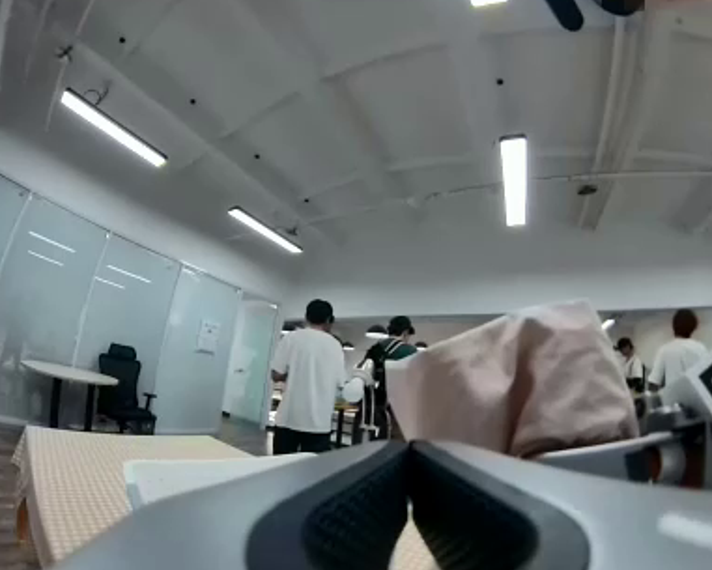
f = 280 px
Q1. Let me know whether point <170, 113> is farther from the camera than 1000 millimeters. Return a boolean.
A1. true

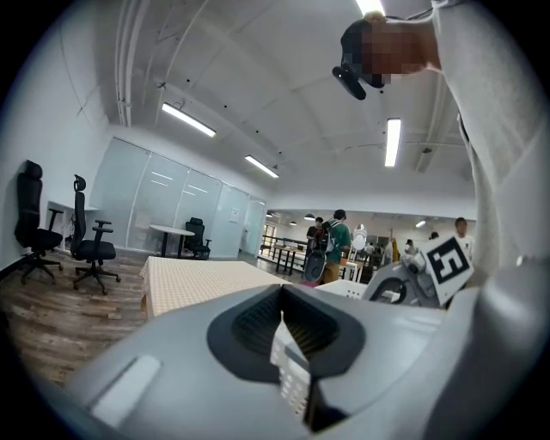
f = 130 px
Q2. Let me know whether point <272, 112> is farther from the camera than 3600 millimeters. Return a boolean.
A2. false

